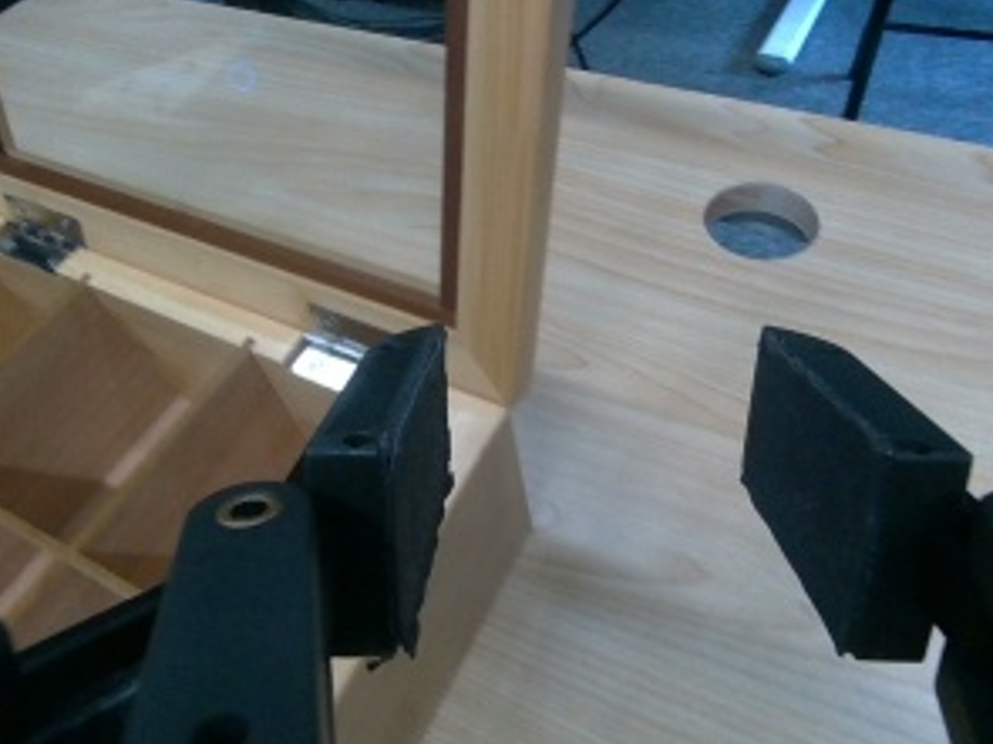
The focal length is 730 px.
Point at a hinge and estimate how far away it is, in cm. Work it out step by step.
Position in the image: (38, 237)
Edges: (29, 260), (49, 210)
Apparent size = sqrt((49 - 29)^2 + (260 - 210)^2) = 54 px
Real size ≈ 1.8 cm
Distance from the camera = focal length * real size / apparent size = 730 * 1.8 / 54 = 24.3 cm
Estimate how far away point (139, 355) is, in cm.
25.6
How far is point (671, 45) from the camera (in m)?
1.496
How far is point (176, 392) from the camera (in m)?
0.269
